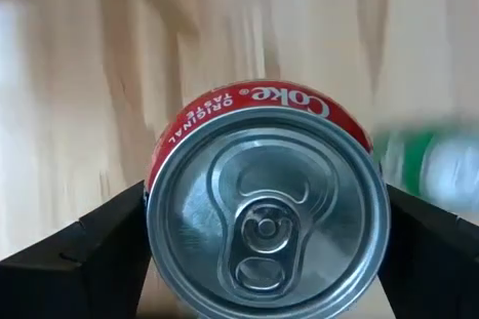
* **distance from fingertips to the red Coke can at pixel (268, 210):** 0.038 m.
